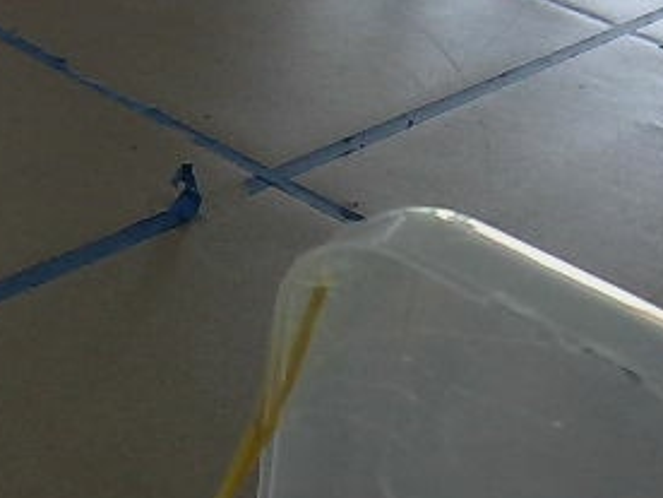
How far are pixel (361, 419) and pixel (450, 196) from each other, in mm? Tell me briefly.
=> The actual distance between pixel (361, 419) and pixel (450, 196) is close to 322mm.
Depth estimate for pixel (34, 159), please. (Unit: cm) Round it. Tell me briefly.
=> Relative to the camera, pixel (34, 159) sits at a depth of 47cm.
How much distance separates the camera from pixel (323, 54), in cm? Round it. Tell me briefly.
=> Seen from the camera, pixel (323, 54) lies at a depth of 65cm.
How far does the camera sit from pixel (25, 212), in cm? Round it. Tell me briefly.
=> Pixel (25, 212) has a depth from the camera of 43cm.
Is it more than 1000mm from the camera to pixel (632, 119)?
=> no
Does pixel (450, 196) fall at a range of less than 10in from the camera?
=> no
